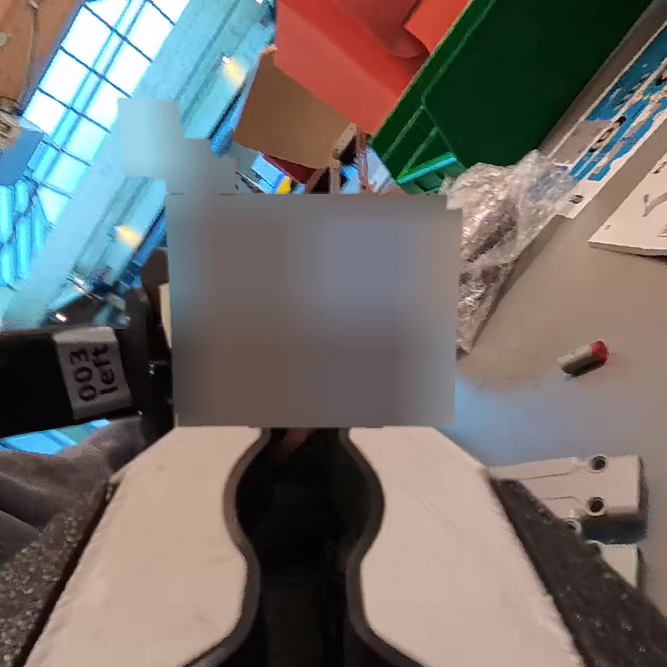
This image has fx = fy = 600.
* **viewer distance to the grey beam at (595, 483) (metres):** 0.192
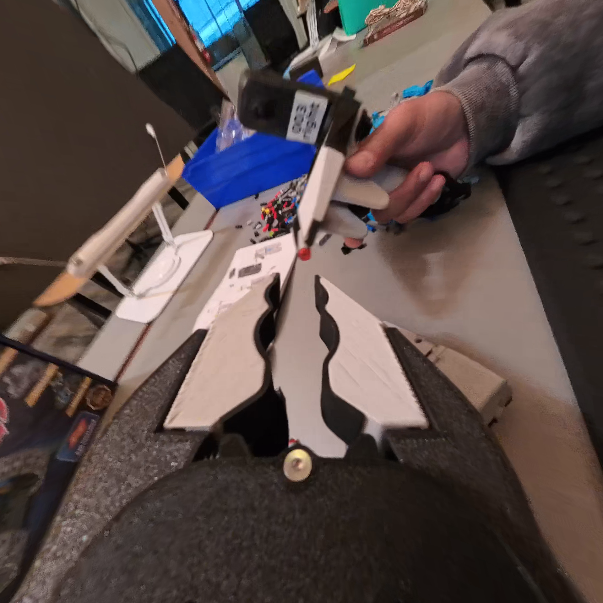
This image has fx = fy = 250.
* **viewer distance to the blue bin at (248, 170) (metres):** 0.493
